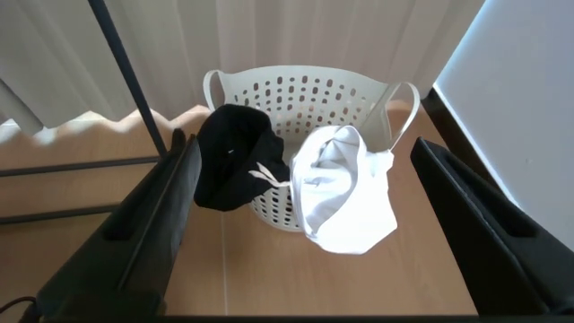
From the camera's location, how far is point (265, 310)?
71.4cm

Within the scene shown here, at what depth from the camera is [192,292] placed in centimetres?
73.2

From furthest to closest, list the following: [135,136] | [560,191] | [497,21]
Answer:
1. [135,136]
2. [497,21]
3. [560,191]

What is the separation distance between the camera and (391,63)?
101.9cm

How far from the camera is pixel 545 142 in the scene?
0.742 meters

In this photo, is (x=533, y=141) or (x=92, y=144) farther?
(x=92, y=144)

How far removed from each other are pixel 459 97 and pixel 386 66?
0.280 m

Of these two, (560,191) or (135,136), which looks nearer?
(560,191)

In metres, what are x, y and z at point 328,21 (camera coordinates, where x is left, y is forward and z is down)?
(-0.129, 0.850, -0.408)

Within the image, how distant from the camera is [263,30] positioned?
0.856 metres

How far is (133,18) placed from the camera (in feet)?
2.429

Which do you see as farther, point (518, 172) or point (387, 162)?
point (518, 172)

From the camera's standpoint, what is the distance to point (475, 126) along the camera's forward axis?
961 millimetres

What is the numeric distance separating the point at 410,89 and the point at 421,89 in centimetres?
54.9

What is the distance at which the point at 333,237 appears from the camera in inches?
20.92

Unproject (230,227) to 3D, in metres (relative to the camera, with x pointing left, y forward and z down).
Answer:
(0.157, 0.844, 0.191)

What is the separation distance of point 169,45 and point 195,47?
0.248ft

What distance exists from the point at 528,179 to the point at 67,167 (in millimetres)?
1365

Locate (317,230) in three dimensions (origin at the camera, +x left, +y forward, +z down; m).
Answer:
(-0.058, 0.509, 0.120)

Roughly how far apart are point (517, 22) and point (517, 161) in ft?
1.259

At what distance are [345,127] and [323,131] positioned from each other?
4.8cm

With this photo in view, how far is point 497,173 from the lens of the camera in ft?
2.923

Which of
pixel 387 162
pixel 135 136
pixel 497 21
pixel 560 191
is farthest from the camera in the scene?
pixel 135 136
